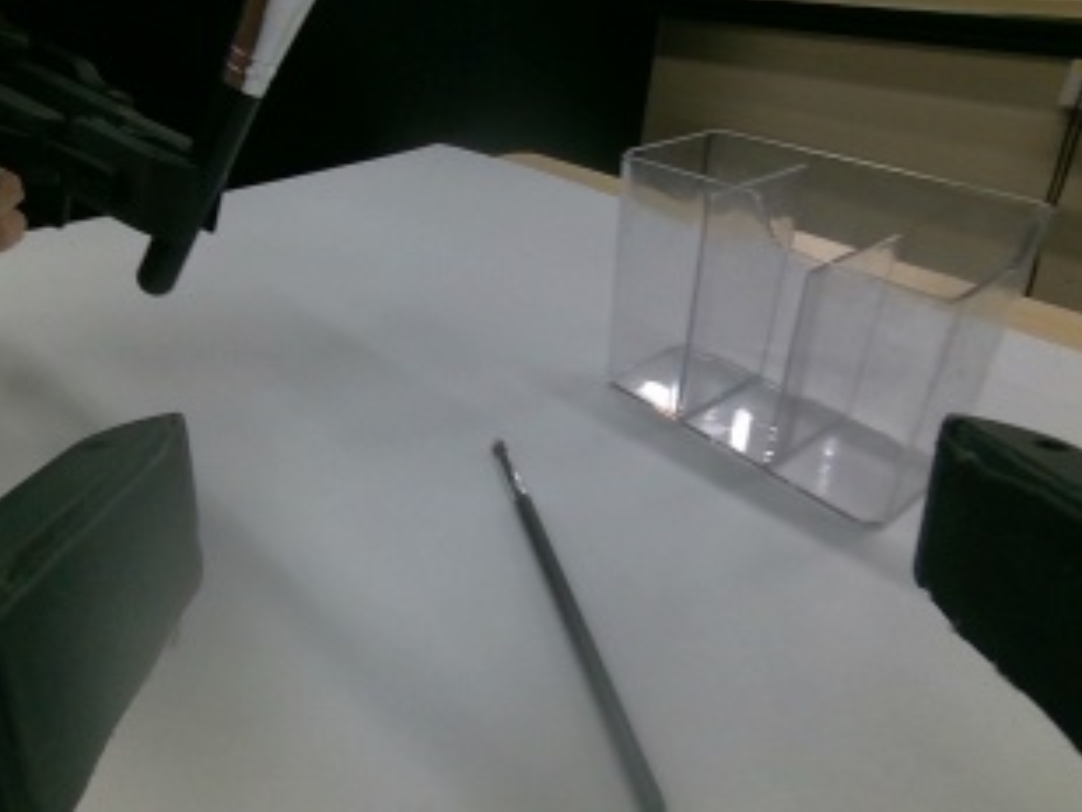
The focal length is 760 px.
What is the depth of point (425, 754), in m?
0.19
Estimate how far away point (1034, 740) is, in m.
0.19
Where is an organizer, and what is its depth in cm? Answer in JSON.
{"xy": [821, 271], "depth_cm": 23.3}
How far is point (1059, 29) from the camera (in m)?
1.06
